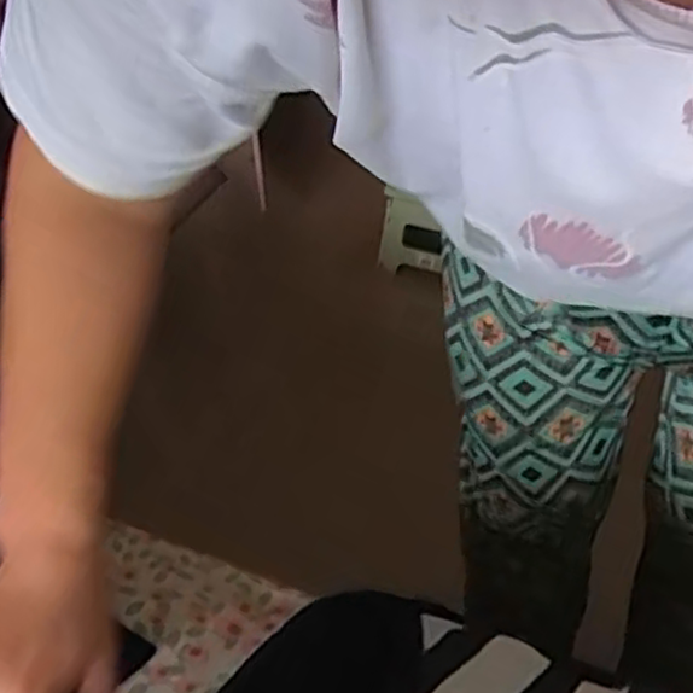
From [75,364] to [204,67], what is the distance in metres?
0.197

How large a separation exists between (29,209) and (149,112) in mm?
125

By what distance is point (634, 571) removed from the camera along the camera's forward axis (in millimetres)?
915

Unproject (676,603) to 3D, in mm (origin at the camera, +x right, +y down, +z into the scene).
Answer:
(315, 244, 846)

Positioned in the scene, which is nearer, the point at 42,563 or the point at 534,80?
the point at 534,80

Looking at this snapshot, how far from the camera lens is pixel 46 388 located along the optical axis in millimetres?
408

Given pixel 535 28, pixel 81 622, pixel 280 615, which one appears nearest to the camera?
pixel 535 28

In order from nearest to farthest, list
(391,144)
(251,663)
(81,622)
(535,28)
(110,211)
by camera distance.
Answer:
(535,28) < (391,144) < (81,622) < (110,211) < (251,663)

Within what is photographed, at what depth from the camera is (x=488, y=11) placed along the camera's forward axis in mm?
238

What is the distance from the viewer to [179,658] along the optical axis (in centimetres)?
62.0

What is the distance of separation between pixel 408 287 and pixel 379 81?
1434mm

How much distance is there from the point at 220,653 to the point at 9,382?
12.65 inches

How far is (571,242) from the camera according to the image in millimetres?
307

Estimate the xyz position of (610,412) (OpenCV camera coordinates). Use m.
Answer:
(0.217, 0.053, 0.711)

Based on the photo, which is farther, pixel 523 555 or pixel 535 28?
pixel 523 555

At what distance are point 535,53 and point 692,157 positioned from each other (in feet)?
0.179

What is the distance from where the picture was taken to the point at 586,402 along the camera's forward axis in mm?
694

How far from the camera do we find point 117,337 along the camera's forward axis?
434mm

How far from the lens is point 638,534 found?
35.39 inches

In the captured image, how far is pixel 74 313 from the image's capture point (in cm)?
42.0

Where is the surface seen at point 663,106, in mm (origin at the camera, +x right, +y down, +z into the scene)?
(90, -69, 240)

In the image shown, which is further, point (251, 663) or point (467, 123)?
point (251, 663)

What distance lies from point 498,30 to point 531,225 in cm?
8.6
